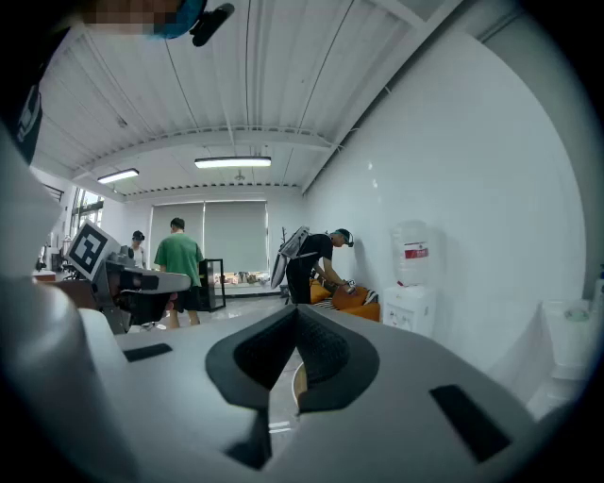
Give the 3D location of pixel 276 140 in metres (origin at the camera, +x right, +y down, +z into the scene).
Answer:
(-0.339, -1.378, 1.774)

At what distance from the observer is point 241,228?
139.83 inches

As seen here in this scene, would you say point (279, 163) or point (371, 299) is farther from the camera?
point (279, 163)

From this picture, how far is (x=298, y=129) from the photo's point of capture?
1.781 meters

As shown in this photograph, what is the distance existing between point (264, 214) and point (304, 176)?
1.425m

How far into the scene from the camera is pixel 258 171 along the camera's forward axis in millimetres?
2862

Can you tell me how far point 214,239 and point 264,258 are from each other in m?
1.409

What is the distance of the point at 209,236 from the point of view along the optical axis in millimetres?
3349

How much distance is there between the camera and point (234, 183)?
10.792 feet

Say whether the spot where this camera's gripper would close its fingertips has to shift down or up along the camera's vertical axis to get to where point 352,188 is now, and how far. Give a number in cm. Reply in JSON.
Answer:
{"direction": "up", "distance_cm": 72.5}

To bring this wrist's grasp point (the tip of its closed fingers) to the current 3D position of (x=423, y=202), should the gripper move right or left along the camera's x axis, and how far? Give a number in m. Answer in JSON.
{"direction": "right", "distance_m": 0.983}

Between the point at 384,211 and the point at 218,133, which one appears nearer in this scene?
the point at 384,211

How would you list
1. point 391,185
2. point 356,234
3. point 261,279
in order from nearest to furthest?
1. point 391,185
2. point 356,234
3. point 261,279

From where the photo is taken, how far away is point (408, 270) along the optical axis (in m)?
0.830

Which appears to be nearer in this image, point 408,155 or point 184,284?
point 184,284

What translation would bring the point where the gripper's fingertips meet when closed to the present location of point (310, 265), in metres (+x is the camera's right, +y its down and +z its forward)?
(0.128, 0.261, 1.434)

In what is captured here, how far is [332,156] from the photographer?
89.23 inches

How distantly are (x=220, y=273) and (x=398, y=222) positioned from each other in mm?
3136

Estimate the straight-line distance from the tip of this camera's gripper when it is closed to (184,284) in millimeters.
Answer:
179

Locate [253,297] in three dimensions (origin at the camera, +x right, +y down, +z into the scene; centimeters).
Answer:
(-117.2, 152.6, 331.8)

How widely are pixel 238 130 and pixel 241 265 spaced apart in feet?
9.700

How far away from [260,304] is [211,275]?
47.53 inches

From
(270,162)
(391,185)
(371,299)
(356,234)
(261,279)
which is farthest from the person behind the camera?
(261,279)

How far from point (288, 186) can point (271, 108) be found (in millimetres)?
2418

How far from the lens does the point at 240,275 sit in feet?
11.104

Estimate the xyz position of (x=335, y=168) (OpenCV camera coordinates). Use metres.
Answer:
(0.597, -1.156, 2.214)

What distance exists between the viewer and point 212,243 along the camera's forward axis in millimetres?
3347
